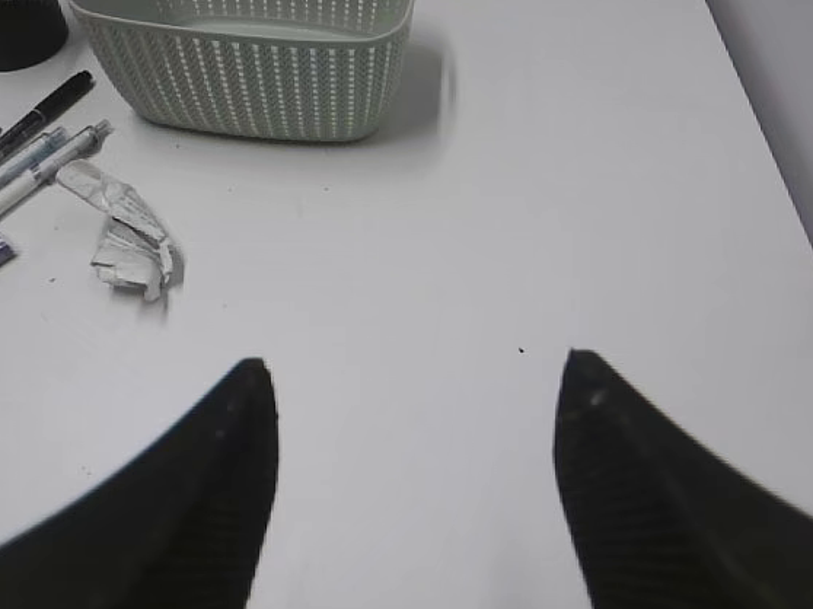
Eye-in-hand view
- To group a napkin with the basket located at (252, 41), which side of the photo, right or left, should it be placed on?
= left
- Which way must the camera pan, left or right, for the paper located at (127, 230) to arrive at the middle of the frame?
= left
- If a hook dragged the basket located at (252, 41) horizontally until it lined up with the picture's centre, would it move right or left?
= right
